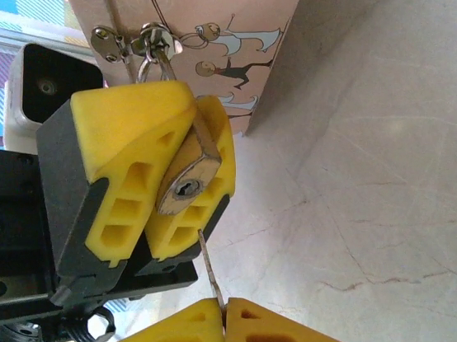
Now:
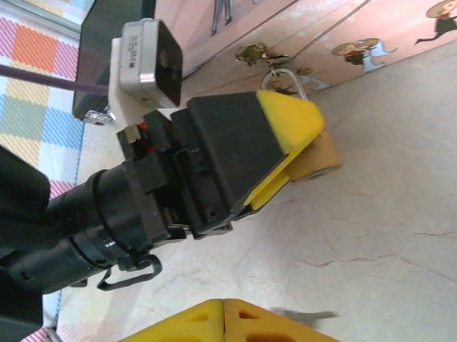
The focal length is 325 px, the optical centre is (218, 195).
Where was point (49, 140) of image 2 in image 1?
hidden
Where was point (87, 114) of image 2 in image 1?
hidden
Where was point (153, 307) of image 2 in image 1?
hidden
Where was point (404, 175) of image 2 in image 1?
[449, 144]
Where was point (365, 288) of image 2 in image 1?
[409, 325]
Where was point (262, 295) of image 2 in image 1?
hidden
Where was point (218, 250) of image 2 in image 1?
[236, 270]
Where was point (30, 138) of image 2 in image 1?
hidden
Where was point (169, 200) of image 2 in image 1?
moved
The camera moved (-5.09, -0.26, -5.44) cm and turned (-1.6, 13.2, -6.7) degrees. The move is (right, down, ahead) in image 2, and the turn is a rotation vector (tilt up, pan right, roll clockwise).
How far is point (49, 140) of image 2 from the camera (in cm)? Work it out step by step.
Match in image 1: hidden, so can't triangulate
Estimated depth ≈ 78.5 cm
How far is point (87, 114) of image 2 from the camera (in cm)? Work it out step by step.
Match in image 1: hidden, so can't triangulate
Estimated depth ≈ 56.2 cm
